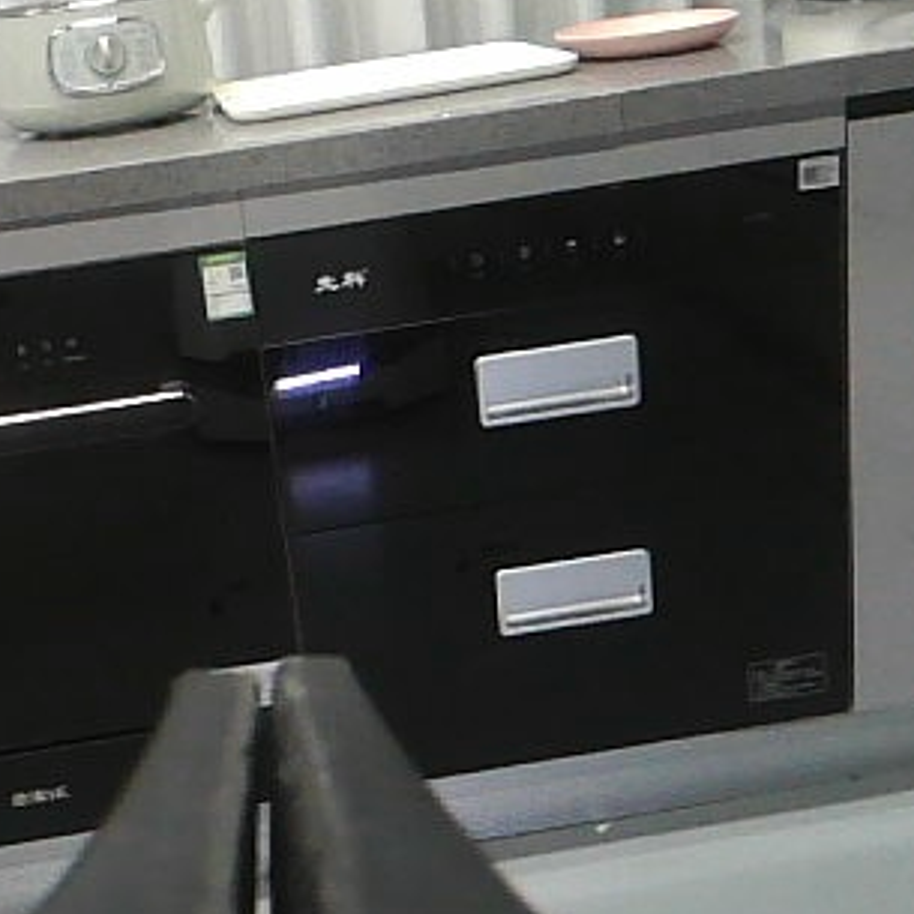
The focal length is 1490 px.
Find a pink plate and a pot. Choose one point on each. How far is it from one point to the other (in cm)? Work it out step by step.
Pink plate: pixel (636, 34), depth ~ 168.1 cm
Pot: pixel (97, 61), depth ~ 170.6 cm
Offset in the image plane ~ 61.0 cm
Depth offset = 170.6 - 168.1 = 2.5 cm
Straight-line distance = sqrt(offset in the image plane**2 + depth offset**2) = sqrt(61.0**2 + 2.5**2) = 61.1 cm
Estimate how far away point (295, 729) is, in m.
0.086
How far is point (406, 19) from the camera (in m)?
2.150
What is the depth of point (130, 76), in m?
1.710
